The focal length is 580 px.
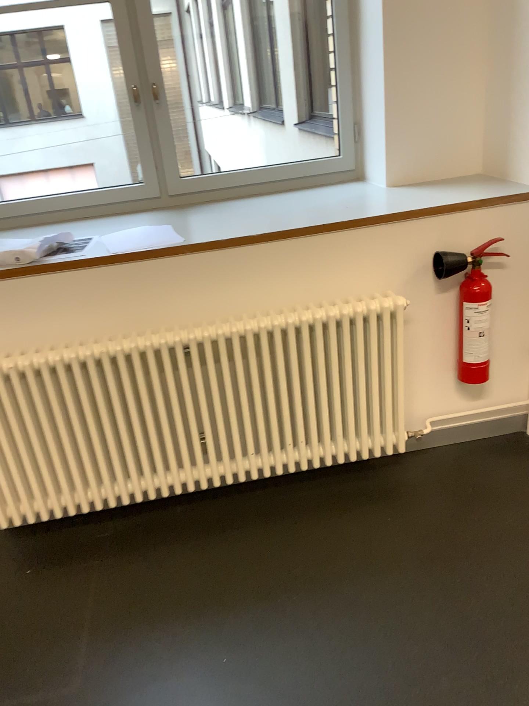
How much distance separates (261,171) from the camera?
264 centimetres

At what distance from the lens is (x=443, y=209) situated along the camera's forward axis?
200cm

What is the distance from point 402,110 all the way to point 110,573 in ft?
6.58

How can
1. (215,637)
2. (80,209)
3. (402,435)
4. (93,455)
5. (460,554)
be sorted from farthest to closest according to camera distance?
1. (80,209)
2. (402,435)
3. (93,455)
4. (460,554)
5. (215,637)

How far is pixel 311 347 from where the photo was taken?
1964 millimetres

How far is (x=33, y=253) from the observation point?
1.91 m

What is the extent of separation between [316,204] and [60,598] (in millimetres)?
1655

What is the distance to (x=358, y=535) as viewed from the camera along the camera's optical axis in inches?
77.1

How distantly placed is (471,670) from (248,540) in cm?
78

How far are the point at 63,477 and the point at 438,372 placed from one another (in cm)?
142

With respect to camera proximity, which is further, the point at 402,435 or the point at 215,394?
the point at 402,435

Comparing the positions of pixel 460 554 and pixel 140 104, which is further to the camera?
pixel 140 104

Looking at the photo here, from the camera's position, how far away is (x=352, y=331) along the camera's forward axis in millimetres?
1941

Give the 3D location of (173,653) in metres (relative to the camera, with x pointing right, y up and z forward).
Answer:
(-0.25, -0.85, 1.62)

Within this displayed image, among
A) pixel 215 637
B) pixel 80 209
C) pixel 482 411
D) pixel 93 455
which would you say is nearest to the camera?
pixel 215 637

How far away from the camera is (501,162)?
2.29 metres

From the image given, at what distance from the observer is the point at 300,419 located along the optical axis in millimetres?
2086

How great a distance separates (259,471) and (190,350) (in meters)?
0.57

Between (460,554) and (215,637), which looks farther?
(460,554)

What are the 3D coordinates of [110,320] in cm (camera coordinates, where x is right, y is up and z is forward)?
(-52, 9, 197)

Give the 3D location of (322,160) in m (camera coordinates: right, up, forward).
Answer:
(0.27, 0.85, 2.67)

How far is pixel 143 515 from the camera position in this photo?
215 cm

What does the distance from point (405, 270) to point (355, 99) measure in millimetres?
915
